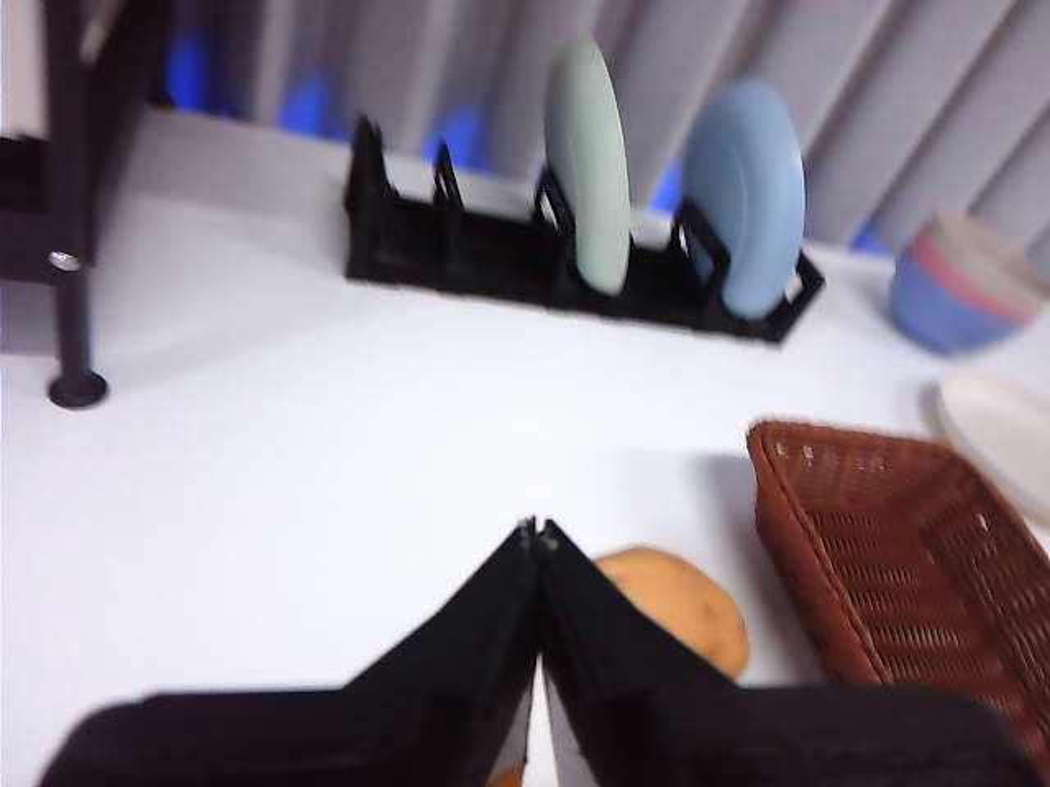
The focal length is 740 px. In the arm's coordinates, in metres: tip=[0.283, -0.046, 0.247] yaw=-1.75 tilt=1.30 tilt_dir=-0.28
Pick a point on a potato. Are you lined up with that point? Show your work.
Potato: at (673, 612)
Where the gripper would land, going straight down: below the picture
Gap right in the picture ≈ 0.121 m
Gap up in the picture ≈ 0.125 m
Picture right, in the arm's axes = (cos(yaw), sin(yaw)) = (cos(-1.75), sin(-1.75)) = (-0.178, -0.984)
Picture up, in the arm's axes = (-sin(yaw), cos(yaw)) = (0.984, -0.178)
Move = gap right × picture right + gap up × picture up = 0.121 × (-0.178, -0.984) + 0.125 × (0.984, -0.178) = (0.101, -0.141) m
New position = tip + move = (0.283, -0.046) + (0.101, -0.141) = (0.384, -0.187) m
Distance to move = √(0.101² + (-0.141)²) = 0.173 m
Lined up (within 0.02 m)? 0.173 ≥ 0.02, so no
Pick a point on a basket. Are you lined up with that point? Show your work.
Basket: at (911, 559)
Where the gripper would land, going straight down: below the picture
Gap right in the picture ≈ 0.316 m
Gap up in the picture ≈ 0.230 m
Picture right, in the arm's axes = (cos(yaw), sin(yaw)) = (cos(-1.75), sin(-1.75)) = (-0.178, -0.984)
Picture up, in the arm's axes = (-sin(yaw), cos(yaw)) = (0.984, -0.178)
Move = gap right × picture right + gap up × picture up = 0.316 × (-0.178, -0.984) + 0.230 × (0.984, -0.178) = (0.170, -0.352) m
New position = tip + move = (0.283, -0.046) + (0.170, -0.352) = (0.453, -0.398) m
Distance to move = √(0.170² + (-0.352)²) = 0.391 m
Lined up (within 0.02 m)? 0.391 ≥ 0.02, so no
